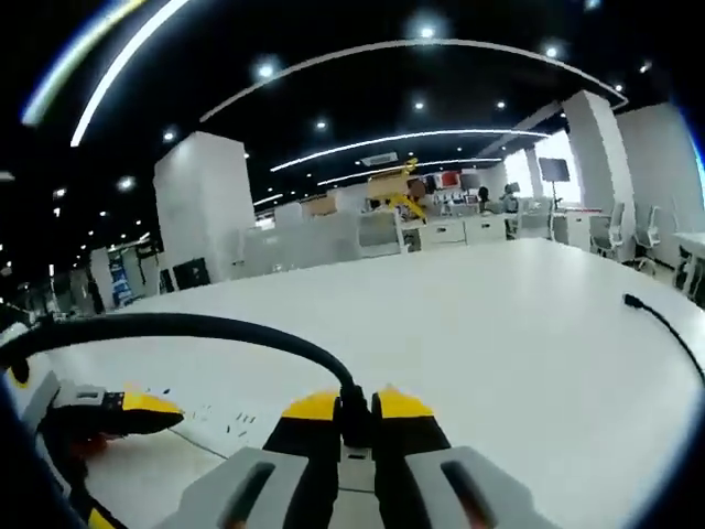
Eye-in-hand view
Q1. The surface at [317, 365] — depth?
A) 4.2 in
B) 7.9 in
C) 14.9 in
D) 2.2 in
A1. B

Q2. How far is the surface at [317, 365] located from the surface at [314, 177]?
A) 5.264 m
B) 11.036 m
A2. A

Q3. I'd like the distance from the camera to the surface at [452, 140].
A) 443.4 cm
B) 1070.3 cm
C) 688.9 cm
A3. A

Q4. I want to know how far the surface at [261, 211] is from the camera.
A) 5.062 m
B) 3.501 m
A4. A

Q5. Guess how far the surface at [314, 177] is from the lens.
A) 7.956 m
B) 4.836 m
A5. B

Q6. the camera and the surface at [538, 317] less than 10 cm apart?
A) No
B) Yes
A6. A

